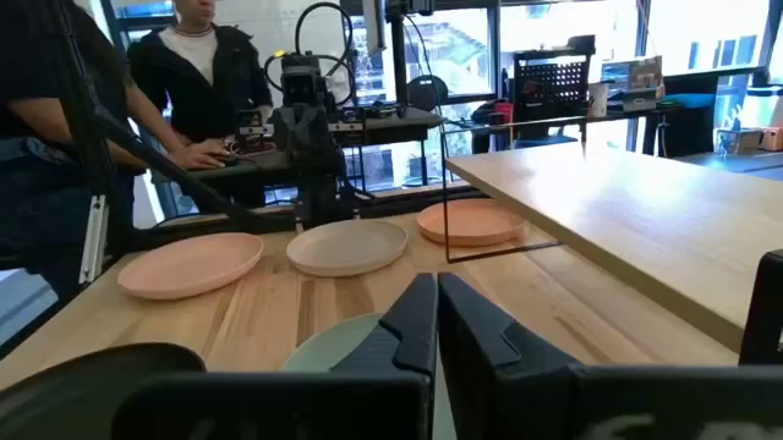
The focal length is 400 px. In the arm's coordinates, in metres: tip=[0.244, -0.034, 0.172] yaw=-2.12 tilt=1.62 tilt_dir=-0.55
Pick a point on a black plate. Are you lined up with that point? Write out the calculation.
Black plate: pixel (61, 405)
Going straight down, the gripper lands: below the picture
Offset right in the picture ≈ -0.318 m
Offset up in the picture ≈ 0.176 m
Picture right, in the arm's axes = (cos(yaw), sin(yaw)) = (cos(-2.12), sin(-2.12)) = (-0.522, -0.853)
Picture up, in the arm's axes = (-sin(yaw), cos(yaw)) = (0.853, -0.522)
Move = offset right · picture right + offset up · picture up = -0.318 · (-0.522, -0.853) + 0.176 · (0.853, -0.522) = (0.316, 0.179) m
New position = tip + move = (0.244, -0.034) + (0.316, 0.179) = (0.560, 0.145) m
Length of the move = √(0.316² + 0.179²) = 0.363 m
Lined up (within 0.02 m)? 0.363 ≥ 0.02, so no
